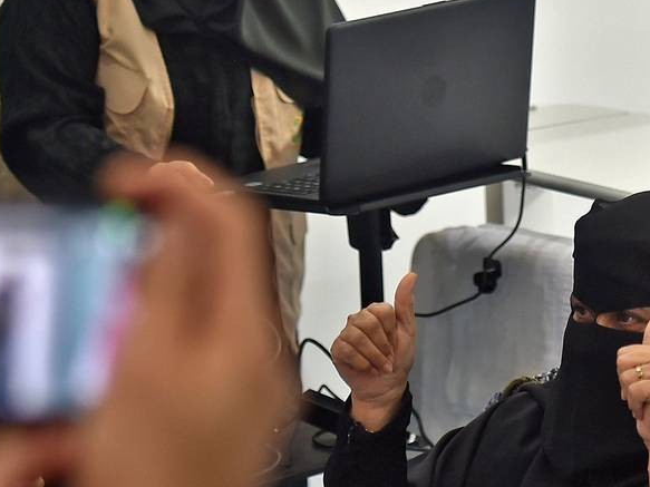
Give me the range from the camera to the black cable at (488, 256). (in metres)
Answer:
3.03 metres
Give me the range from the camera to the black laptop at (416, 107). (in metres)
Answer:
2.97 metres
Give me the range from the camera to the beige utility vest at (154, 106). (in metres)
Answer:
3.34 metres
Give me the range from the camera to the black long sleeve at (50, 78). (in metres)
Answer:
3.29 metres
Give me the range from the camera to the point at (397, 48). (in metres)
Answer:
2.93 metres
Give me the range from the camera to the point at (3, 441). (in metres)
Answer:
1.43 metres
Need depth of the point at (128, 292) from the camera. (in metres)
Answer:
1.44 metres
